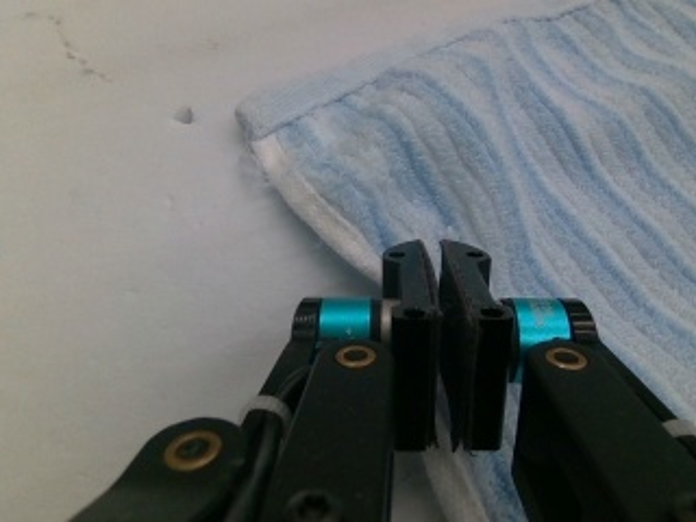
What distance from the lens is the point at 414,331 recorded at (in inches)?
2.96

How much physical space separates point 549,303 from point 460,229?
0.035 m

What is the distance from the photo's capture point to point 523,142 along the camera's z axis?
0.467 feet

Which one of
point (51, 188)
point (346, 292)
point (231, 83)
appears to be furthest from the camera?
point (231, 83)

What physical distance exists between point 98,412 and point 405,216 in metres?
0.077

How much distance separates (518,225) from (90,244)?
0.104 meters

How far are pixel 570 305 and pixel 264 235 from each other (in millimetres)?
76

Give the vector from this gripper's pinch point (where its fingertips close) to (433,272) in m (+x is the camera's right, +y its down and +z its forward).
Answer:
(-0.002, -0.005, -0.021)

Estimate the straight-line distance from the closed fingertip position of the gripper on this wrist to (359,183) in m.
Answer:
0.030

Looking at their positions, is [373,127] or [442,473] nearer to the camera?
[442,473]

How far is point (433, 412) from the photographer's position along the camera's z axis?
79 millimetres

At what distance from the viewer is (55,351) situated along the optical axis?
106 millimetres

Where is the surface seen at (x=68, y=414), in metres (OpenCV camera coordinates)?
(-0.056, 0.031, 0.100)

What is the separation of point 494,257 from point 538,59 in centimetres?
9.8

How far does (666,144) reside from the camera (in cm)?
14.5

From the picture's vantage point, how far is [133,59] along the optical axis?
0.154m

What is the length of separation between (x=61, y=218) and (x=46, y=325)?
1.14 inches

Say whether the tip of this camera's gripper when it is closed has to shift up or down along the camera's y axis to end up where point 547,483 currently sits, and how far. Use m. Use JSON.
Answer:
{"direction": "down", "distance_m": 0.025}

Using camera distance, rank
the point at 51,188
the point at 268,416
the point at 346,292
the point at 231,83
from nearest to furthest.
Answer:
the point at 268,416 < the point at 346,292 < the point at 51,188 < the point at 231,83

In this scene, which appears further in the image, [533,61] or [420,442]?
[533,61]

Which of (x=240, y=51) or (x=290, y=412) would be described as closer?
(x=290, y=412)

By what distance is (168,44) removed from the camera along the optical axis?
0.521ft

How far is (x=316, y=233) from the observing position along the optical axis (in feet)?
0.393

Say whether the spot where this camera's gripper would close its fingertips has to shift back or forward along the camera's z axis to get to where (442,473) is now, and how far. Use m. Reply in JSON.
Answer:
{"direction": "back", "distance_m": 0.032}

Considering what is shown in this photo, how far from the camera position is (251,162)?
0.443ft

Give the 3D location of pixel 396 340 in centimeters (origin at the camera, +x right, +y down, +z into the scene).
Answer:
(0.8, 1.3, 7.6)

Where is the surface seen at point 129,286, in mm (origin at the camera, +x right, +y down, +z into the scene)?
(-51, 6, 114)
